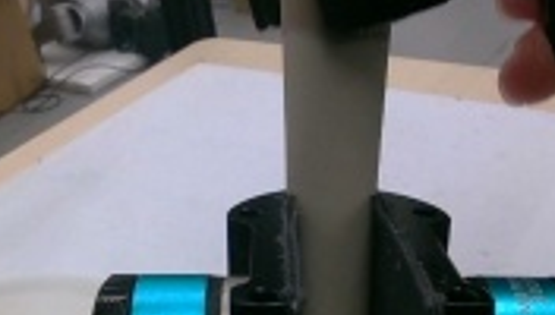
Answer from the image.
From this vantage point, how far off is point <14, 294> (mm)?
Answer: 362
Find the distance between point <187, 307> and the camera. (in mm)
Answer: 79
Range to point <420, 313> (mm)?
Answer: 74
If I drew a straight line from point <279, 67> to point <420, 313>, how long would it be (mm)?
Answer: 554
How far is it from point <238, 23> over to point <14, 294> (mm)?
Answer: 2357
